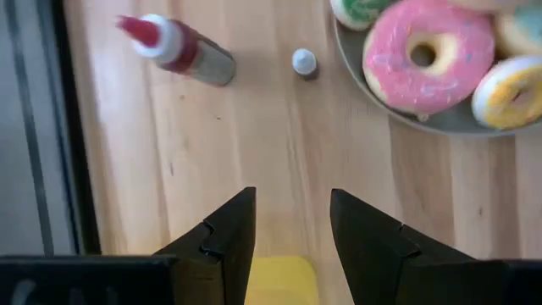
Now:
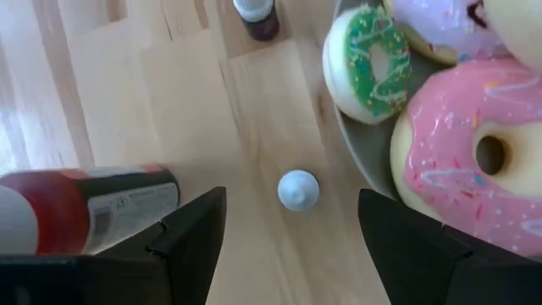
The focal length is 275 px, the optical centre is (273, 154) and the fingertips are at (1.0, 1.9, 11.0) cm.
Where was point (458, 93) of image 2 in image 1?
[402, 14]
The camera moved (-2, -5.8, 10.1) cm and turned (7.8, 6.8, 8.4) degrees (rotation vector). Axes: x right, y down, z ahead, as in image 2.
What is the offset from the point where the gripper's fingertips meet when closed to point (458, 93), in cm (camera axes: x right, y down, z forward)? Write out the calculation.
In image 1: (402, 14)
Lens distortion: small
With the camera's turn undone = (402, 14) rotated by (-7.8, -6.8, -8.4) degrees = (341, 50)
Shift in x = 341 - 458 = -117 px
Pixels from centre = 341 - 273 = 68 px
Depth = (focal length * move right - pixels from centre * move ahead) / shift = (275 * (-2) - 68 * 10.1) / (-117) = (-550 - 686.8) / (-117) = -1236.8 / (-117) = 10.6 cm
Right of the camera = (x - centre x) * depth / focal length = (458 - 273) * 10.6 / 275 = 7.1 cm
Down from the camera = (y - centre y) * depth / focal length = (93 - 154) * 10.6 / 275 = -2.4 cm
From the fingertips = (right, down, depth) - fingertips = (7.1, -2.4, 10.6) - (1.0, 1.9, 11.0) = (6.1, -4.3, -0.4) cm
Between the fingers? no
